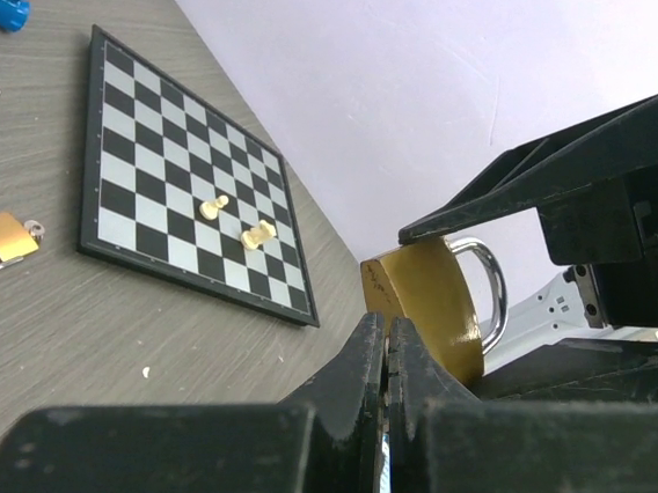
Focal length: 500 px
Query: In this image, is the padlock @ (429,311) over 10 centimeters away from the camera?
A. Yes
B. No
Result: A.
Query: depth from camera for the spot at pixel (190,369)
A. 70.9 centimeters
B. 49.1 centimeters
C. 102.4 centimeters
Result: B.
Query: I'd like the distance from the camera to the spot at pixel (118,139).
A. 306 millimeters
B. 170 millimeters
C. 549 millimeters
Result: C.
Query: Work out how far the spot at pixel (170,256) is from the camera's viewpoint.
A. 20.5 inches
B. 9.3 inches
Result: A.
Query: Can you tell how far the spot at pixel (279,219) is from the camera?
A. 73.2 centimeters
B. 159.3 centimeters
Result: A.
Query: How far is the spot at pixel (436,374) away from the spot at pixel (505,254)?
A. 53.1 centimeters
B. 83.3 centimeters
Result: B.
